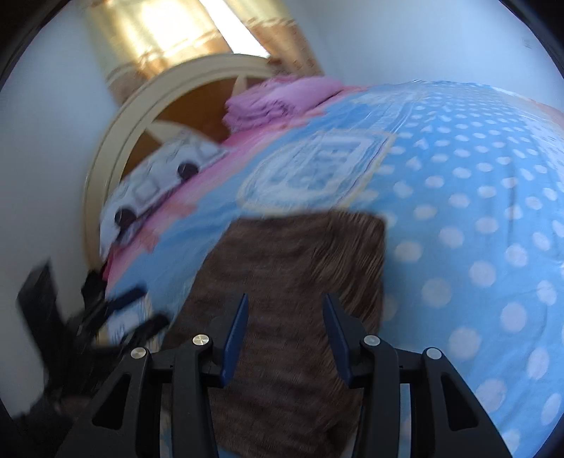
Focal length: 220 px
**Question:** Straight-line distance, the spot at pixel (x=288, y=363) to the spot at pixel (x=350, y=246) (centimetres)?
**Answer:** It comes to 11.2 centimetres.

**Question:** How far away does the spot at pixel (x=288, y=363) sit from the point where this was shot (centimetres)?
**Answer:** Approximately 14.3 centimetres.

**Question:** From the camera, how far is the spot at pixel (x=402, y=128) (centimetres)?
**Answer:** Estimated at 38.3 centimetres.

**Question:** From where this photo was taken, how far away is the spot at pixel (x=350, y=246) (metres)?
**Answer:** Roughly 0.187 metres.

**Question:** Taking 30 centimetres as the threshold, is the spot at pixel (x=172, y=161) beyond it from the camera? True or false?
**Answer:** True.

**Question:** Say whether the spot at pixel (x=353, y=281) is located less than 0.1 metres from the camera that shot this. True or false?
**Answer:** False.

